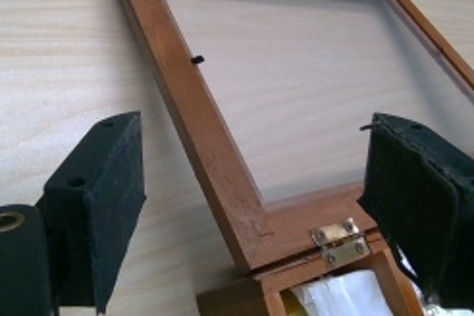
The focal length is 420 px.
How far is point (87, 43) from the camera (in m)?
0.211
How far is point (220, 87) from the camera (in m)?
0.238
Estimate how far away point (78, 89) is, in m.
0.197
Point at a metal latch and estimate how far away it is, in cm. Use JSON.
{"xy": [340, 237], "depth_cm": 16.3}
